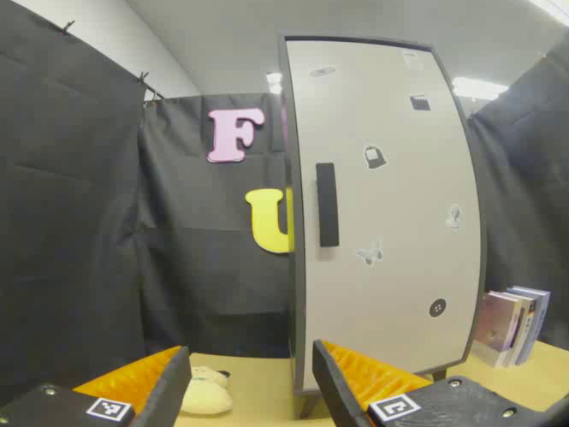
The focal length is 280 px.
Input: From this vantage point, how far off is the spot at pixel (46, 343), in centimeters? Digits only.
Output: 46.9
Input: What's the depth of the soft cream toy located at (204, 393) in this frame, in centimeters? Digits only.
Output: 44.7
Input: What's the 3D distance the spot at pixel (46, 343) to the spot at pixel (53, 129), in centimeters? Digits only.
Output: 79.0
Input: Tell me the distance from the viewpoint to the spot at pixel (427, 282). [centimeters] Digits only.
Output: 44.2
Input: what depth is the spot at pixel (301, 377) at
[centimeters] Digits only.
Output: 42.0
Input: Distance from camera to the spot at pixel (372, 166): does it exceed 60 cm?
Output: No
